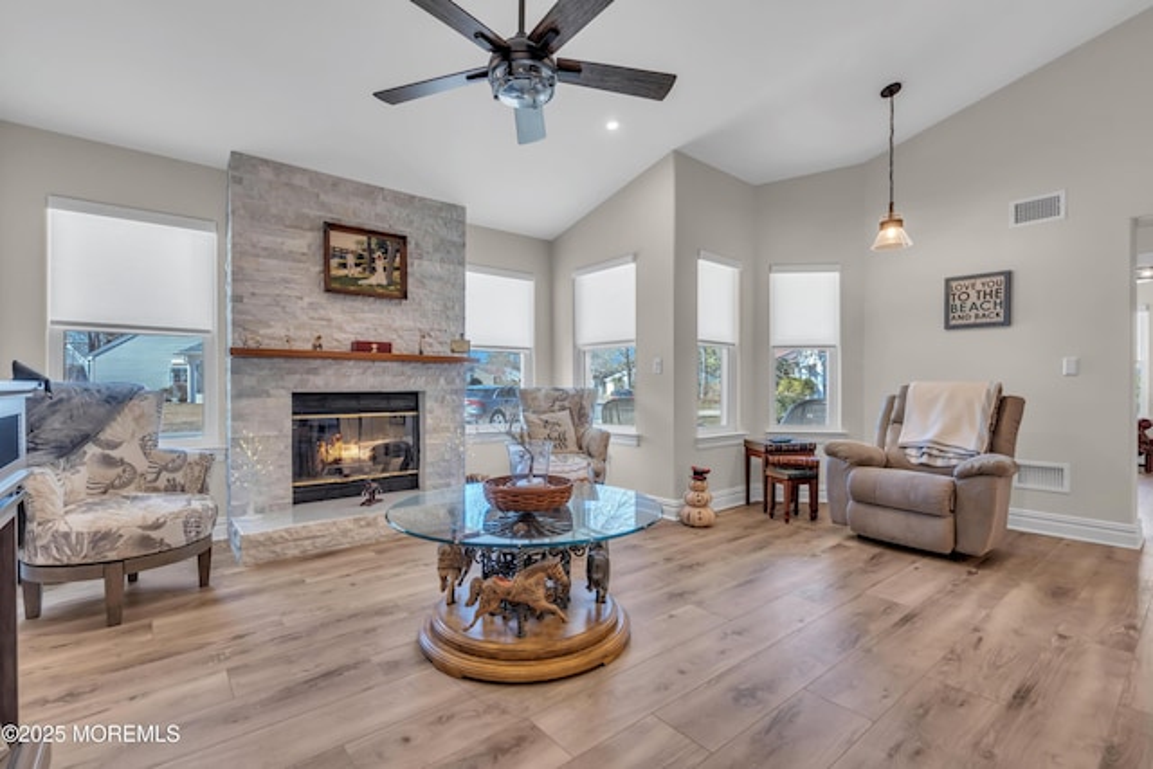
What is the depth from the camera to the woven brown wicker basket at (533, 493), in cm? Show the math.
Edge pixels: (483, 493), (572, 493)
Physical size across the line of sight ≈ 38.1 cm
Size in the image = 572 - 483 = 89 px
Focal length ≈ 530 px
Distance from the camera = focal length × physical size / size in the image = 530 × 38.1 / 89 = 226.9 cm
